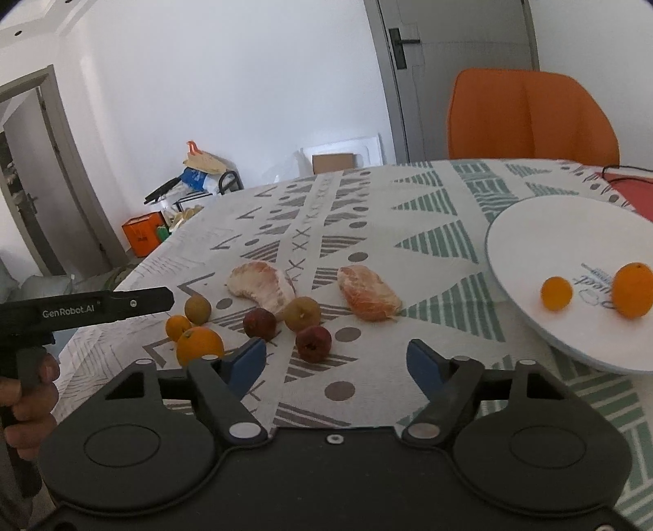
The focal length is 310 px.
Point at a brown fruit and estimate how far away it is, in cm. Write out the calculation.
Location: (302, 312)
Edges: (284, 320), (319, 306)
Size in pixels = sqrt((319 - 284)^2 + (320 - 306)^2) = 38 px
Real size: about 2.8 cm
Depth = focal length * real size / size in pixels = 310 * 2.8 / 38 = 22.8 cm
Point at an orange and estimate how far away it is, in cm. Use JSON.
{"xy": [198, 342], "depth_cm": 20.0}
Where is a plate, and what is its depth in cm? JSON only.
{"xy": [581, 240], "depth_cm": 21.3}
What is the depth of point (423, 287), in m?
0.234
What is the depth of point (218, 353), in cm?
20.6
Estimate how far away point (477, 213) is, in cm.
30.3
